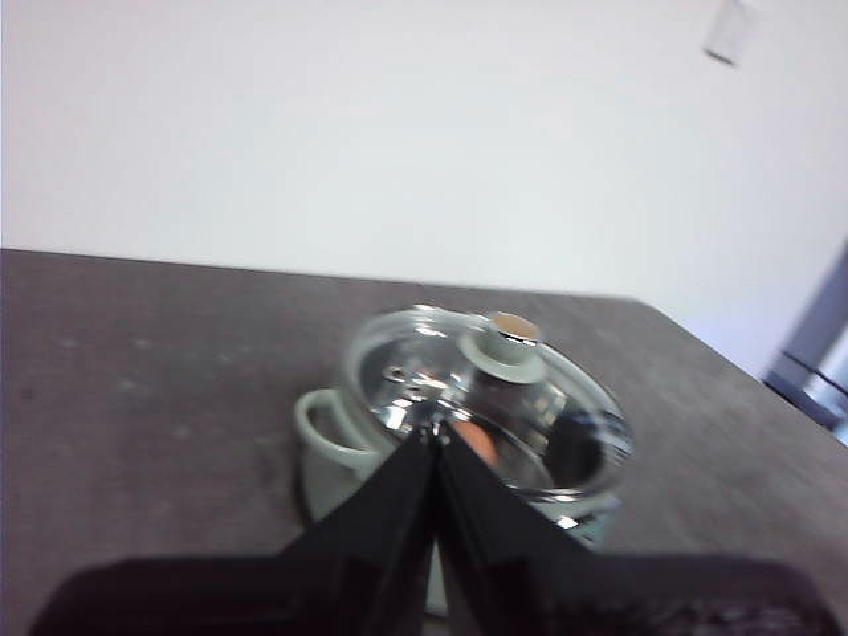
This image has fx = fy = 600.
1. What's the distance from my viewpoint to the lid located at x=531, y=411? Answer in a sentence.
The range from the camera to the lid located at x=531, y=411 is 52.9 cm.
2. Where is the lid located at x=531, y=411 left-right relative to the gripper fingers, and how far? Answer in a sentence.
To be in line with the lid located at x=531, y=411, the fingertips should slide 8.6 cm right.
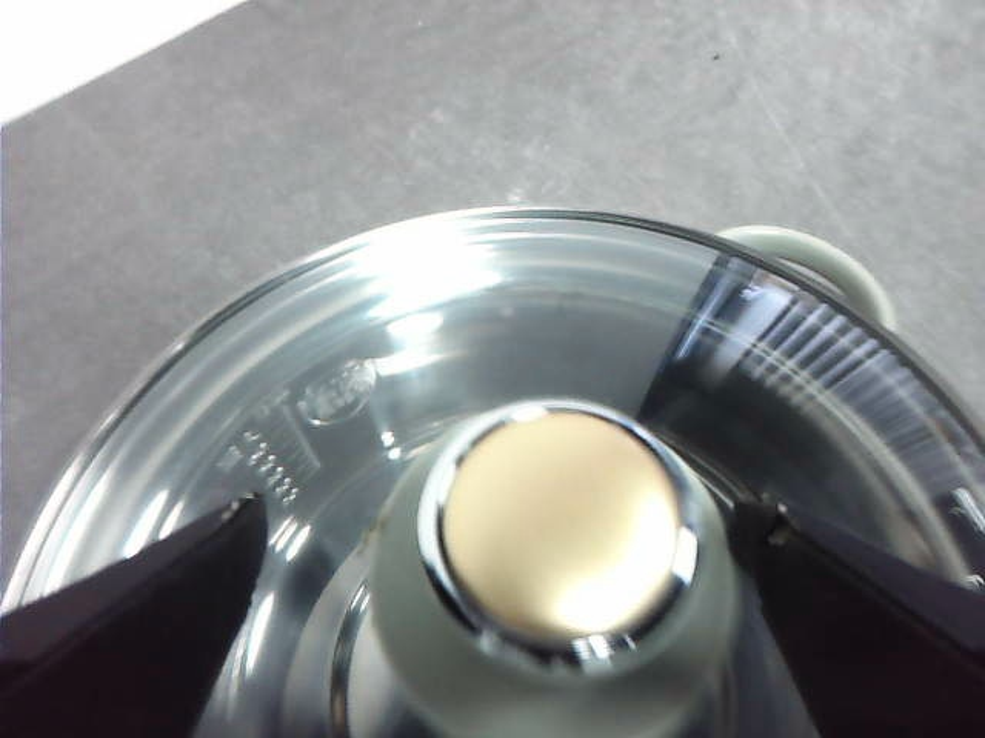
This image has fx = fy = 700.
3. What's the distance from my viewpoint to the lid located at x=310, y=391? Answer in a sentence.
The range from the camera to the lid located at x=310, y=391 is 20.3 cm.
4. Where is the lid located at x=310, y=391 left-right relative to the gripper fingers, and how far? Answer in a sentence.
To be in line with the lid located at x=310, y=391, the fingertips should slide 5.6 cm left.
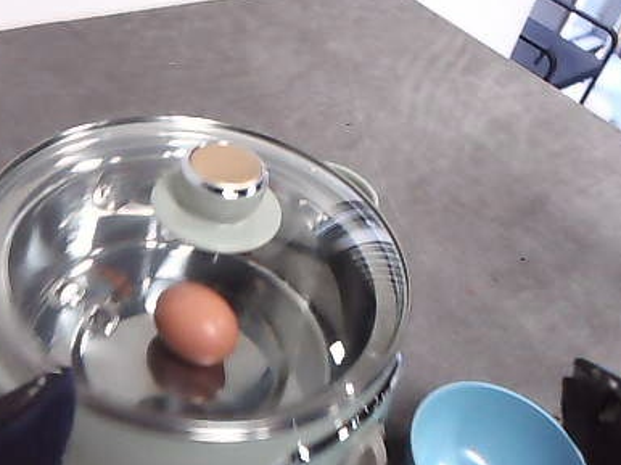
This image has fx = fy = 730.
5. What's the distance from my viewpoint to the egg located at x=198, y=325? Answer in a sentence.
The range from the camera to the egg located at x=198, y=325 is 47.0 cm.
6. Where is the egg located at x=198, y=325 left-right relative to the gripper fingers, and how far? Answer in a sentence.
To be in line with the egg located at x=198, y=325, the fingertips should slide 8.0 cm left.
